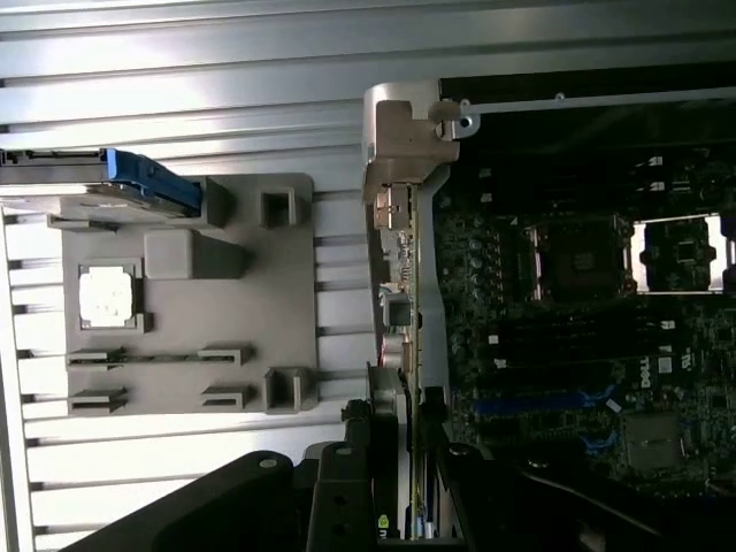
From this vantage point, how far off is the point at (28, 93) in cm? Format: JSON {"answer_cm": 40}
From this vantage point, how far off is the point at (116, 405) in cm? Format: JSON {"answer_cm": 38}
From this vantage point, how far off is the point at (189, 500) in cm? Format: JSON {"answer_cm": 8}
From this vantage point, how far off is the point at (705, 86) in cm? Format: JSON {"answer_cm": 23}
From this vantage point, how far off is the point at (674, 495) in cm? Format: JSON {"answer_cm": 39}
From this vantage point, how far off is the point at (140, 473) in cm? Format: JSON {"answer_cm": 41}
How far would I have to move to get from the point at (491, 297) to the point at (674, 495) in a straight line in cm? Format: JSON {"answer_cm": 24}
